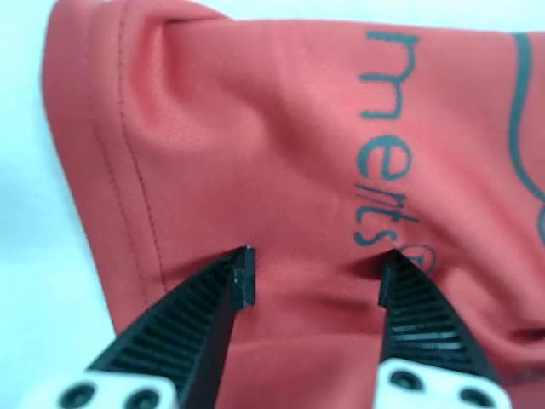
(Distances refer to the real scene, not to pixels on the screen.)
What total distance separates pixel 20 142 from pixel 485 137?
0.13 metres

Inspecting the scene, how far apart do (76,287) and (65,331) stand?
1.9 centimetres

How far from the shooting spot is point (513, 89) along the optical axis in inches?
4.08

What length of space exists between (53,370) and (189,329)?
0.09m

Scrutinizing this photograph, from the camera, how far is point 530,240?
4.56 inches

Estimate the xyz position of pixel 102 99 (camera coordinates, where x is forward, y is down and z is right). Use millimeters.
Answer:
(92, -25, -40)

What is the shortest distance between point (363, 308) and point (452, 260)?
0.03 metres

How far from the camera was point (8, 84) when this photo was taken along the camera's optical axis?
0.10 m

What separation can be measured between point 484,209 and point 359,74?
0.05 metres

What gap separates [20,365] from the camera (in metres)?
0.14

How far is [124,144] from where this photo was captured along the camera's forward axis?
98mm

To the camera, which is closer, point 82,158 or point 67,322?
point 82,158

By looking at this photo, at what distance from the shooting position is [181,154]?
101 millimetres

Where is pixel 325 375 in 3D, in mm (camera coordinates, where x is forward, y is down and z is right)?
(141, 62, 20)

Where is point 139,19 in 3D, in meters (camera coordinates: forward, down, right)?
(0.088, -0.042, -0.030)

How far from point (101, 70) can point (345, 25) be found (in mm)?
61

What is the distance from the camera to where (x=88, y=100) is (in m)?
0.09

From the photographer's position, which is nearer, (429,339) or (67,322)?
(429,339)

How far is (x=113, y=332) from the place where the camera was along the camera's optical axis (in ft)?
0.44

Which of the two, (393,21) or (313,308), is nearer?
(393,21)

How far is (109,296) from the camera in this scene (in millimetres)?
127
